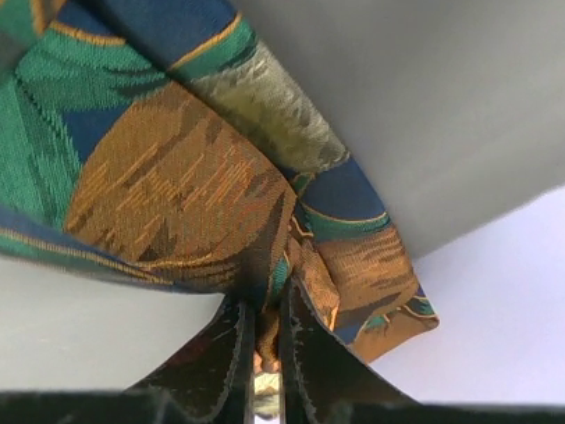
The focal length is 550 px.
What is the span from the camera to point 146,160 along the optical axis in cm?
10.5

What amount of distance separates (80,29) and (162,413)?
0.240ft

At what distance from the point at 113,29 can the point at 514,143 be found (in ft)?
0.350

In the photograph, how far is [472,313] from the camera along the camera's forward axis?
0.665 feet

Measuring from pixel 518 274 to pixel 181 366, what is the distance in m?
0.151

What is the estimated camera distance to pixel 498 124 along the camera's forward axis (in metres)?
0.138

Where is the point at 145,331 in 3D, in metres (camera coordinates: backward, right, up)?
(-0.163, -0.041, -0.036)

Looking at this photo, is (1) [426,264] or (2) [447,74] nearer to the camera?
(2) [447,74]

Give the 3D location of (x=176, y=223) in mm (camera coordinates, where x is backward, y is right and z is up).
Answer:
(-114, -22, -2)

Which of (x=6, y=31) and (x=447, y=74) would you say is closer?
(x=6, y=31)

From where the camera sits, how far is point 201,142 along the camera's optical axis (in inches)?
4.30

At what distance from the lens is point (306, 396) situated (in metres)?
0.074

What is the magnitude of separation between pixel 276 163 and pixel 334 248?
0.120 ft

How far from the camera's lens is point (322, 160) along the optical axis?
0.126 m

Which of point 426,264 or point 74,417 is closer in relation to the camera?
point 74,417

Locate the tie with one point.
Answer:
(146, 156)

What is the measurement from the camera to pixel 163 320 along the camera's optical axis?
0.160 meters

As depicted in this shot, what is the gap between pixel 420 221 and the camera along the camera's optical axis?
0.541 feet
